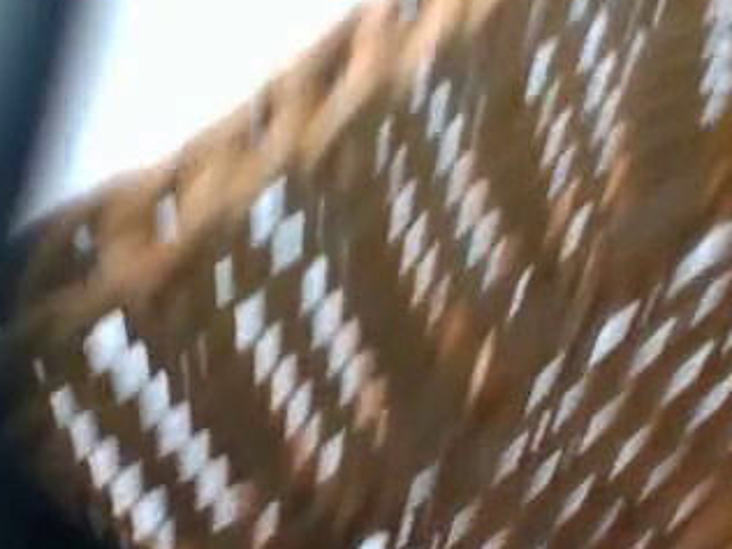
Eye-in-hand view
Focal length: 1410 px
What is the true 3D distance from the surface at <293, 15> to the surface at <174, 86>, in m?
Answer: 0.047
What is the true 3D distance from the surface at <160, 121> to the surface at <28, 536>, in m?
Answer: 0.309
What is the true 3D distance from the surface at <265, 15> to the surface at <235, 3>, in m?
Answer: 0.011
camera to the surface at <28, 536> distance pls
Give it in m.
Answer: 0.150
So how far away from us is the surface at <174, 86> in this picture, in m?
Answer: 0.456
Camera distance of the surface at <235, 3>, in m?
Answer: 0.474
